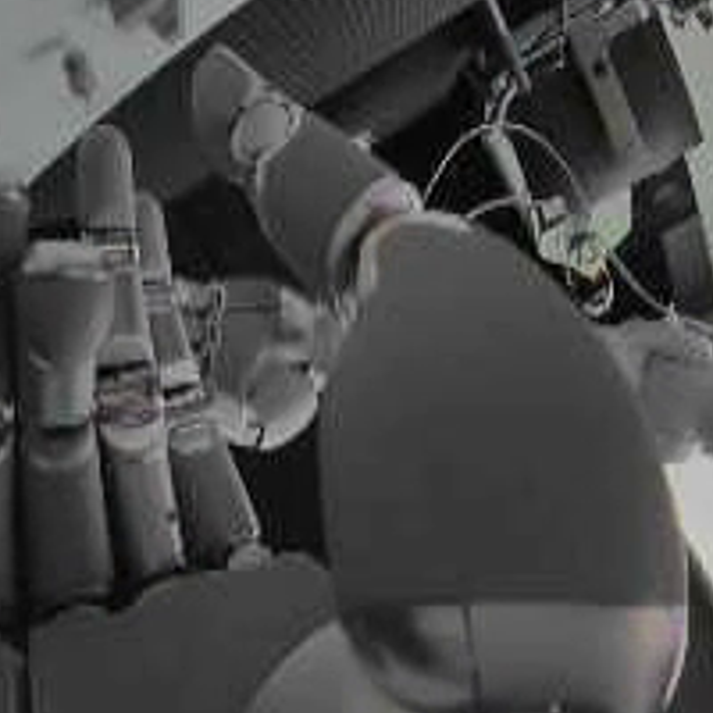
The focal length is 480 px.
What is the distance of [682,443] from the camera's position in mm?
448

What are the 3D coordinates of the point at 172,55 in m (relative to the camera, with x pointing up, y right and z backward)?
(0.168, -0.125, -0.289)

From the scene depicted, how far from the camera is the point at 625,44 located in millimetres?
1108

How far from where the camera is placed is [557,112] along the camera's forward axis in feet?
3.820

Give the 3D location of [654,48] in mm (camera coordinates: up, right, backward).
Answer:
(637, 847, -1089)

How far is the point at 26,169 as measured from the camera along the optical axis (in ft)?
0.950

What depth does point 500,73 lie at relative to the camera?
117.6cm

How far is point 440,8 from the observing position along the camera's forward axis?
56.0 cm

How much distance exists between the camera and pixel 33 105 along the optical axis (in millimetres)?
223

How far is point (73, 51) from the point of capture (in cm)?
18.6

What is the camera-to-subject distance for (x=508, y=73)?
43.74 inches
